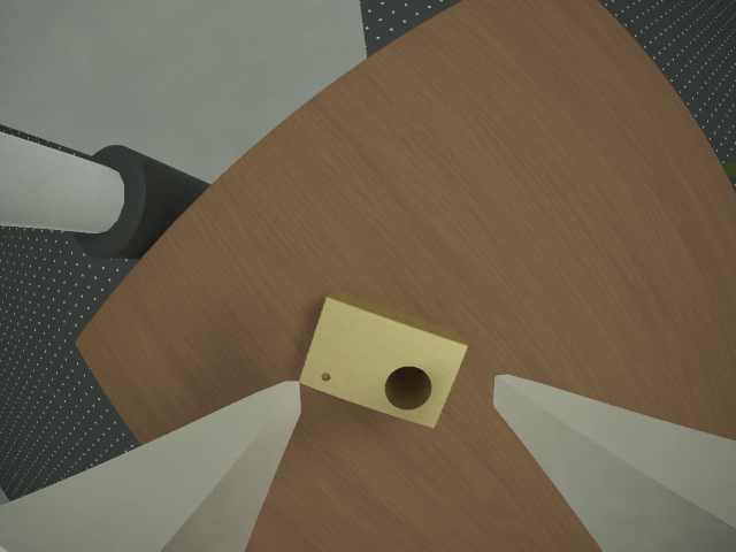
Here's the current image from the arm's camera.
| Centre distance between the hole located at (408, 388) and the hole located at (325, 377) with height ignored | 4.4 cm |
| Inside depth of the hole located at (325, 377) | 0.6 cm |
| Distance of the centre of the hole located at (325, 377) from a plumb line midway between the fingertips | 3.8 cm |
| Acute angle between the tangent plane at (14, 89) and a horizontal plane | 90° |
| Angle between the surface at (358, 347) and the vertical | 90° |
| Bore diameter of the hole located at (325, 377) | 0.5 cm |
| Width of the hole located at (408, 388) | 2.5 cm |
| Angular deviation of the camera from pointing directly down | 4° |
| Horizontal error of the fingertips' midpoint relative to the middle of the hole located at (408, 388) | 1.7 cm |
